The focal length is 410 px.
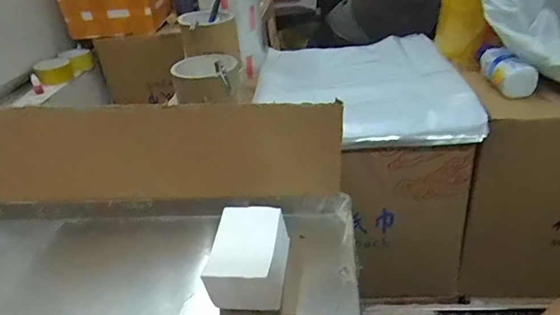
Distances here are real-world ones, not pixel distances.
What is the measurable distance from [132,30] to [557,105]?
1054 millimetres

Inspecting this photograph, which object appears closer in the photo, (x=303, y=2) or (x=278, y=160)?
(x=278, y=160)

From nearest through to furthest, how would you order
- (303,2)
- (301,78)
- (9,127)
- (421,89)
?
(9,127) → (421,89) → (301,78) → (303,2)

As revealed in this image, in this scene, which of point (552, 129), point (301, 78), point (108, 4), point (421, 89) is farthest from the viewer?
point (108, 4)

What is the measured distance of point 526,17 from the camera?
0.59 meters

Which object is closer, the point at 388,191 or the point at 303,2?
the point at 388,191

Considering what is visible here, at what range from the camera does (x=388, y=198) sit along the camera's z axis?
2.195ft

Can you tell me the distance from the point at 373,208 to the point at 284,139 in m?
0.26

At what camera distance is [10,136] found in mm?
513

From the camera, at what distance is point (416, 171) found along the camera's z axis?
62.5cm

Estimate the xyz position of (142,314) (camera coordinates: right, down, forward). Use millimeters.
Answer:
(-148, 169, 446)

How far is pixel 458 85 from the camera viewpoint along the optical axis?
618mm

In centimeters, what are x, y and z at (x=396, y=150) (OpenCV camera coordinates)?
(17.0, -1.0, 60.3)

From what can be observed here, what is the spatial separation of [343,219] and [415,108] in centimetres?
20.6

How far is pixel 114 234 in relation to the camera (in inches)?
21.88

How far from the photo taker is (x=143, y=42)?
4.457 ft

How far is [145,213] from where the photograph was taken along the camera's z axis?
0.57m

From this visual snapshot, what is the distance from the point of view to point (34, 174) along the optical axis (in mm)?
545

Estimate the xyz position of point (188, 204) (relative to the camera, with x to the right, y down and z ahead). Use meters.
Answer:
(-0.123, 0.063, 0.556)

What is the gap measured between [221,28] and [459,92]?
379 millimetres

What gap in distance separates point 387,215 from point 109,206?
0.42 metres

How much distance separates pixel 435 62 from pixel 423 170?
0.652 ft

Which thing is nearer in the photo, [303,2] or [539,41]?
[539,41]
